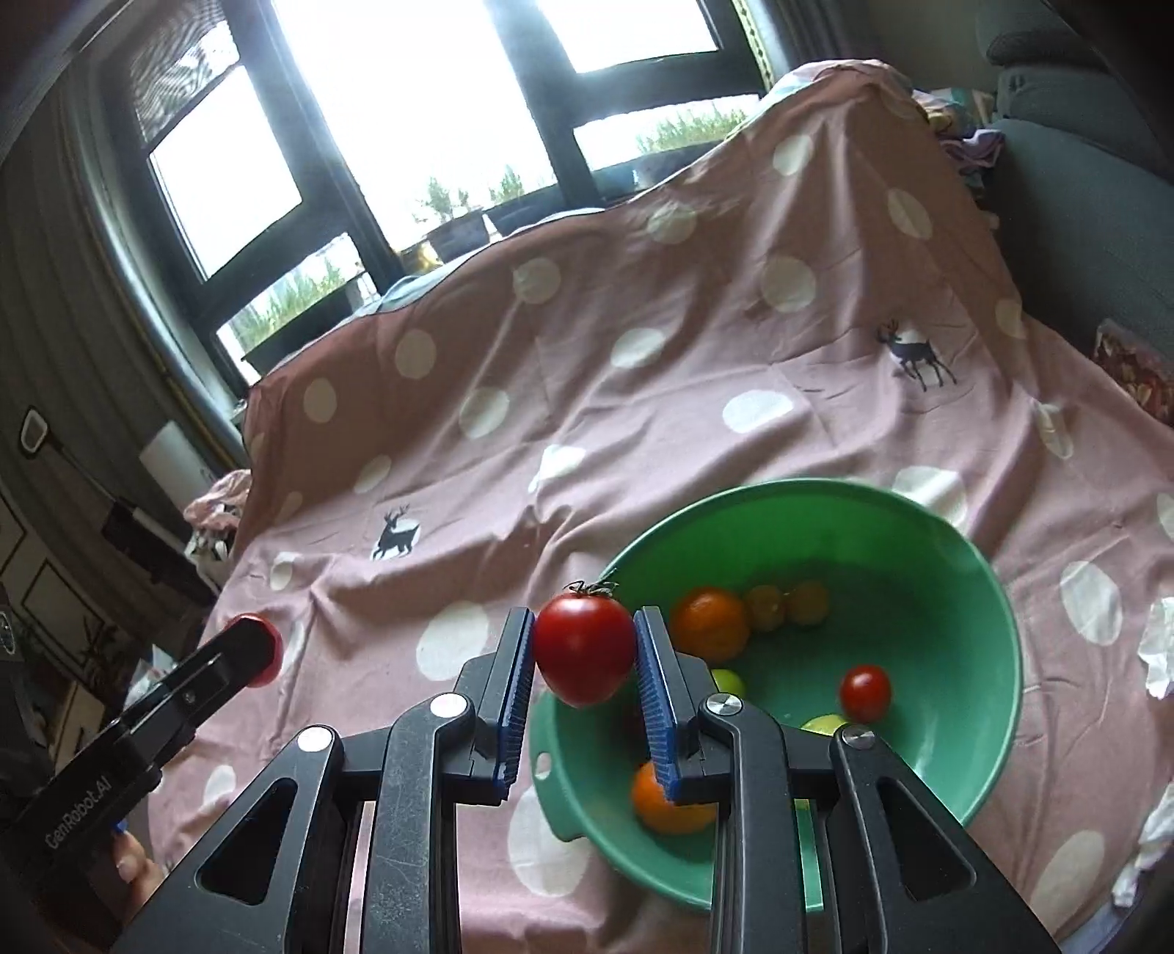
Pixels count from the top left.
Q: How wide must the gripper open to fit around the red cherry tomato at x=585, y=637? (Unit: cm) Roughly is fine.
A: My estimate is 3 cm.
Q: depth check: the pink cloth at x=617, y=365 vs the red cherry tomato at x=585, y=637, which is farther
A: The pink cloth, it's more distant.
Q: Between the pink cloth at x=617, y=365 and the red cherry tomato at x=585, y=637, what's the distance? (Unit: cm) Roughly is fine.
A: Close to 43 cm.
